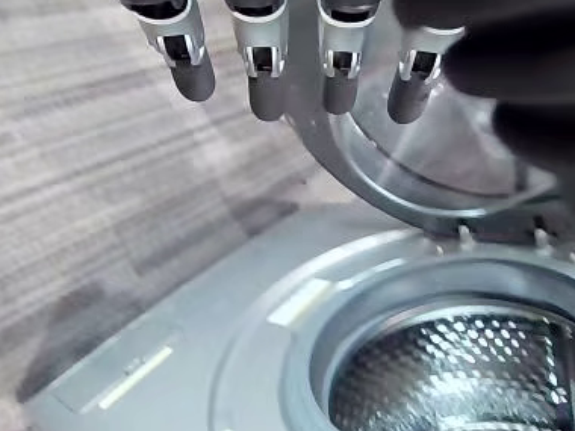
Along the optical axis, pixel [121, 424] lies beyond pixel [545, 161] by 46.8cm.
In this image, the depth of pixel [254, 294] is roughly 65.7cm.
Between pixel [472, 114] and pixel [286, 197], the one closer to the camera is pixel [472, 114].
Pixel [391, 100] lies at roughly 16.8cm from the camera.
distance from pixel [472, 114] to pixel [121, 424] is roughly 50.3cm
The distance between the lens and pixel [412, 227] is 59.8cm.
